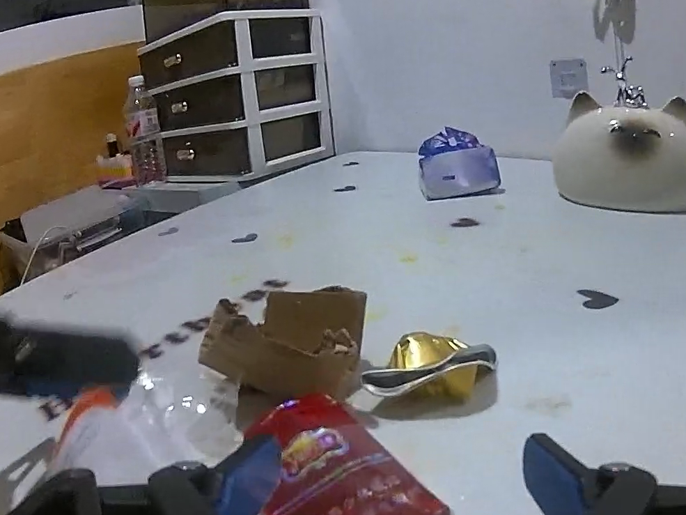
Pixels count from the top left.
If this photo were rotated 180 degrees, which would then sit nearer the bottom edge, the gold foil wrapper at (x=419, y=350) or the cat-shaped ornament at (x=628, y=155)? The cat-shaped ornament.
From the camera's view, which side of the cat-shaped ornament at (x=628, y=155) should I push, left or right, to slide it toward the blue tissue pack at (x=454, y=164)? Right.
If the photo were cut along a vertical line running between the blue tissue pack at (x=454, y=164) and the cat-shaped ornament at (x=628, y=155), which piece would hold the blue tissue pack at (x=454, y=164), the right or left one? Left.
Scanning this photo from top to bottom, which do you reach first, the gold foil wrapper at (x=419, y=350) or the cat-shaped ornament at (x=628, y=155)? The cat-shaped ornament.
